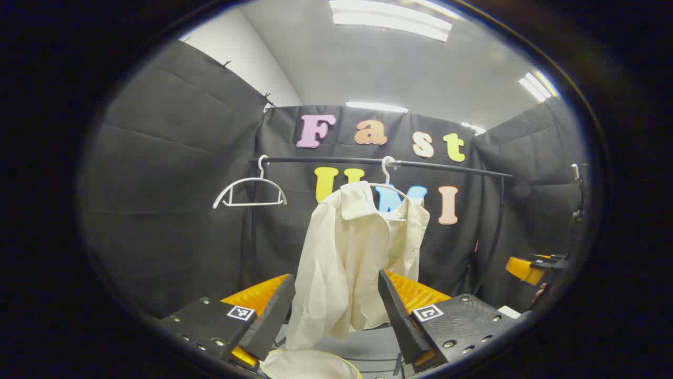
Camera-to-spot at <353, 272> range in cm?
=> approx. 38.2 centimetres
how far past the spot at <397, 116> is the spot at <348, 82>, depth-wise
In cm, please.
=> approx. 91.5 centimetres
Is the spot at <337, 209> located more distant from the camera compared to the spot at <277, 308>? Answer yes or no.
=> yes
